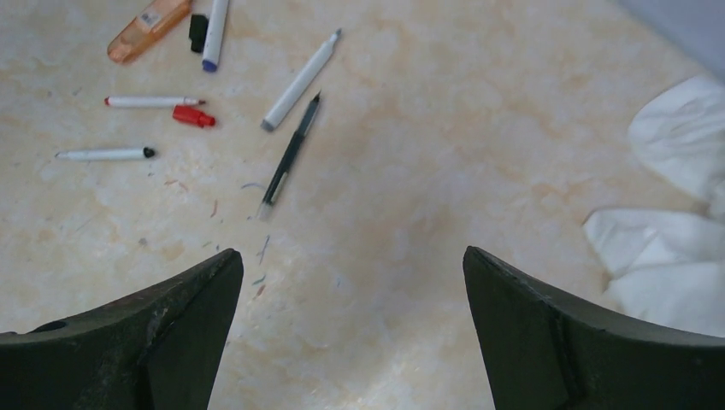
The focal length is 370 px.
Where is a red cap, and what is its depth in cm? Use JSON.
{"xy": [187, 114], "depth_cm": 31.2}
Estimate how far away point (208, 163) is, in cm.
31.6
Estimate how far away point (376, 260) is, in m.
0.298
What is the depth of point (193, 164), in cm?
31.6
